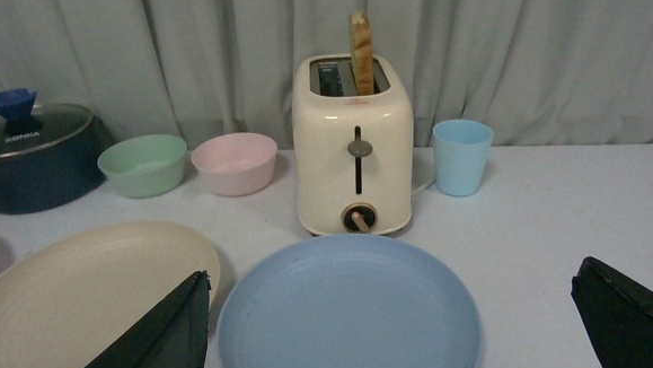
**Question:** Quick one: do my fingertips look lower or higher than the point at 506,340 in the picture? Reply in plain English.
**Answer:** The fingertips are higher in the picture.

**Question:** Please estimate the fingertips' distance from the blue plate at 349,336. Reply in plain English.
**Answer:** The blue plate at 349,336 is 328 mm away.

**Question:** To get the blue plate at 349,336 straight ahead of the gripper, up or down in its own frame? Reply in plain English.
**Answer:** Go down.

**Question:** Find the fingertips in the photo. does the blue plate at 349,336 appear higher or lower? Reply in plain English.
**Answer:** The blue plate at 349,336 is lower in the photo.

